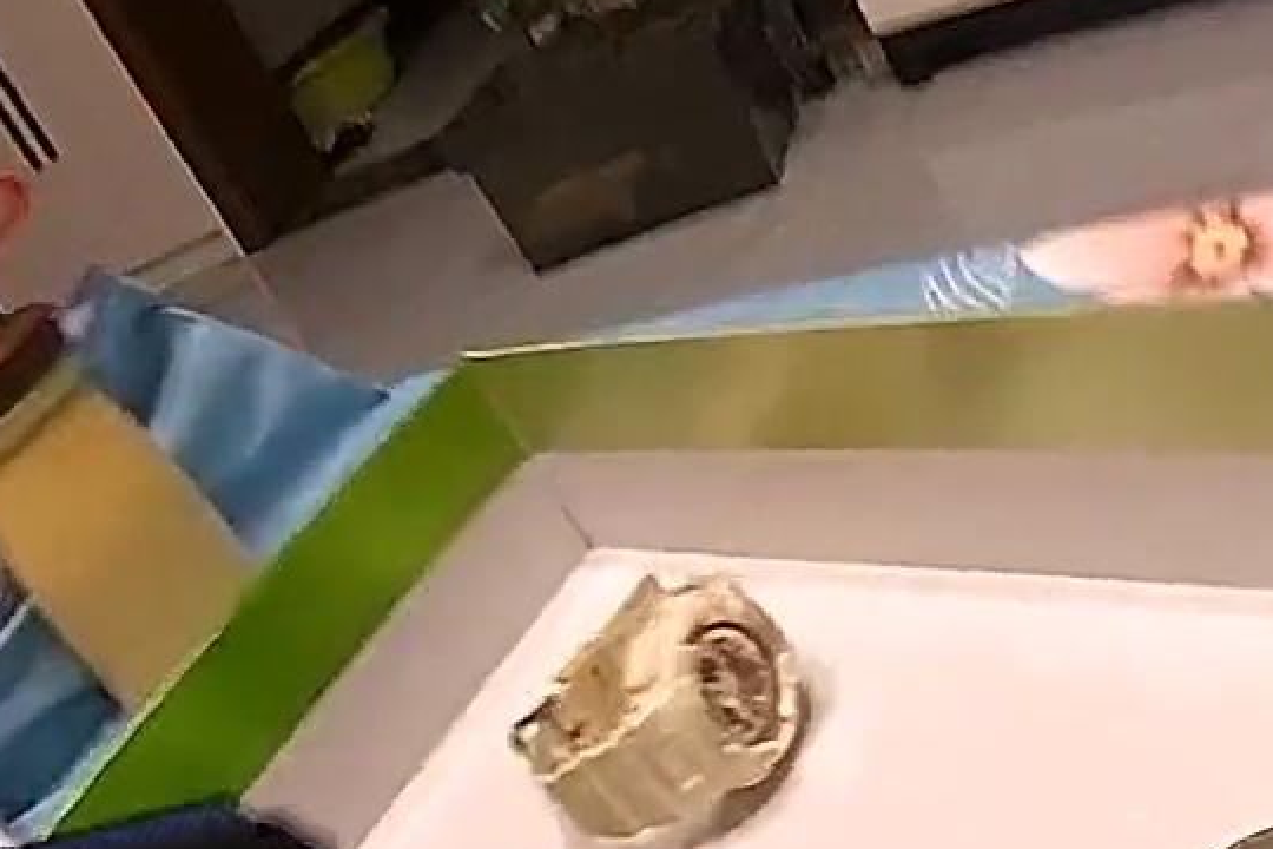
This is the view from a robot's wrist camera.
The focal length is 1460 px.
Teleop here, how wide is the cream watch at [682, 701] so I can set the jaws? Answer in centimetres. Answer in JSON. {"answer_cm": 6.2}
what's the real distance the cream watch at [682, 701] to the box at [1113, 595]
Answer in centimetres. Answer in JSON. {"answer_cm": 9.6}
